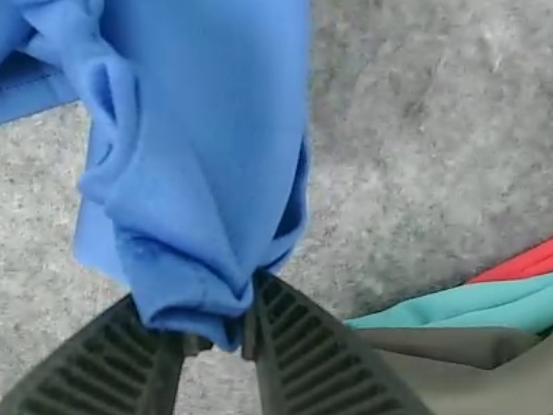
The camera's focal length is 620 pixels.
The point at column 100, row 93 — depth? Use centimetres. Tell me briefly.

Estimated at 11 centimeters.

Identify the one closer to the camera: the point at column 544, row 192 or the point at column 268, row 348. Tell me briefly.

The point at column 268, row 348 is nearer the lens.

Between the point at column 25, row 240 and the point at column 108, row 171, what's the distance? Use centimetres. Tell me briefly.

Straight line: 14 centimeters.

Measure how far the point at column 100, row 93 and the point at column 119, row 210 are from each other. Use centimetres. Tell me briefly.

I'd say 2 centimeters.

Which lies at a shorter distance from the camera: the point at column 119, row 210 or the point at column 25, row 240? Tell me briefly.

the point at column 119, row 210

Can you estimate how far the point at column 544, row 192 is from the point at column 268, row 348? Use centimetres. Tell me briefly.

Looks like 17 centimeters.

